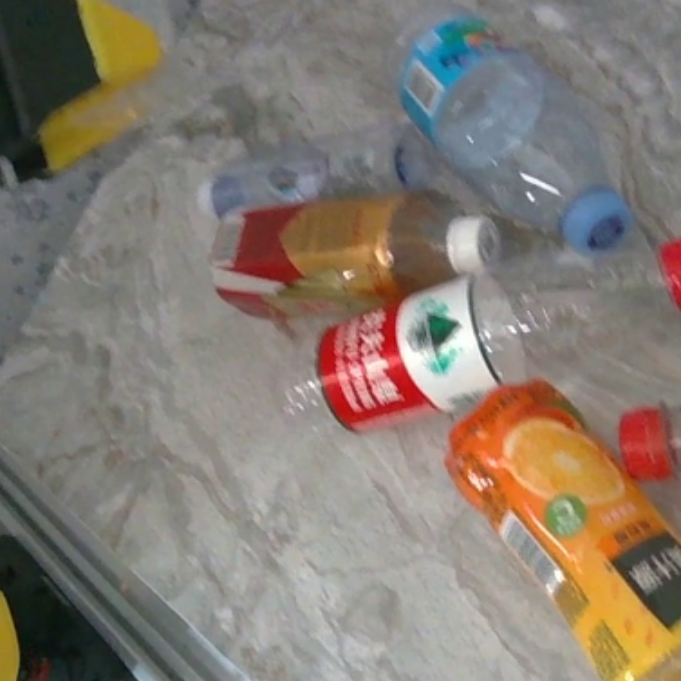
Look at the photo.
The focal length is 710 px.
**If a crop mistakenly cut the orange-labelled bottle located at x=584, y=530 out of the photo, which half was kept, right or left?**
left

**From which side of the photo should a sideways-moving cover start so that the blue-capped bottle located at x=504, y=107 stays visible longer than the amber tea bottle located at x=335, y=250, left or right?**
left

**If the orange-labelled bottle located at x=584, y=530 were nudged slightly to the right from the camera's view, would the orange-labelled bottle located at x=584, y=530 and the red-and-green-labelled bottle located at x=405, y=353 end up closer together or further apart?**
further apart

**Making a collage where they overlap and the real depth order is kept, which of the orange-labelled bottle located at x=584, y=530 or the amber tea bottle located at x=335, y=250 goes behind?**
the amber tea bottle

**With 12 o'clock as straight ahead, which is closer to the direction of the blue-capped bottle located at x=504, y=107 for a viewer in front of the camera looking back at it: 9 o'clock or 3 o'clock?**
9 o'clock

